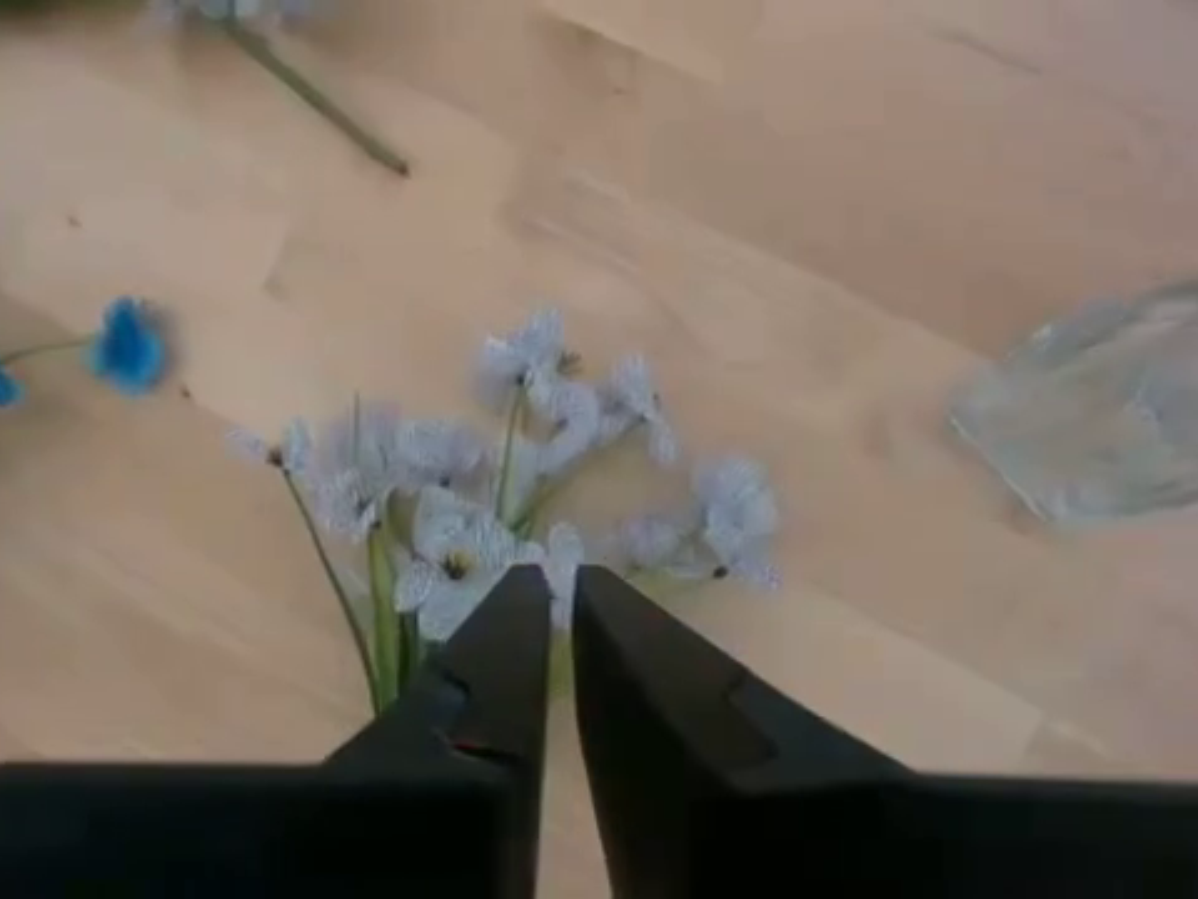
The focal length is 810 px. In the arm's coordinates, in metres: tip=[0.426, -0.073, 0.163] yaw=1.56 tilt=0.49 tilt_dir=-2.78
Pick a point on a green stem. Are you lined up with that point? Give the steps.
Green stem: pixel (248, 38)
Going straight down, the gripper lands at: (612, 554)
Error right in the image ≈ -0.134 m
Error up in the image ≈ 0.195 m
Image right, in the arm's axes = (cos(yaw), sin(yaw)) = (cos(1.56), sin(1.56)) = (0.011, 1.000)
Image up, in the arm's axes = (-sin(yaw), cos(yaw)) = (-1.000, 0.011)
Move = error right × image right + error up × image up = -0.134 × (0.011, 1.000) + 0.195 × (-1.000, 0.011) = (-0.196, -0.132) m
Target = tip + move = (0.426, -0.073) + (-0.196, -0.132) = (0.230, -0.205) m
Distance to move = √((-0.196)² + (-0.132)²) = 0.236 m
Lined up (within 0.02 m)? 0.236 ≥ 0.02, so no
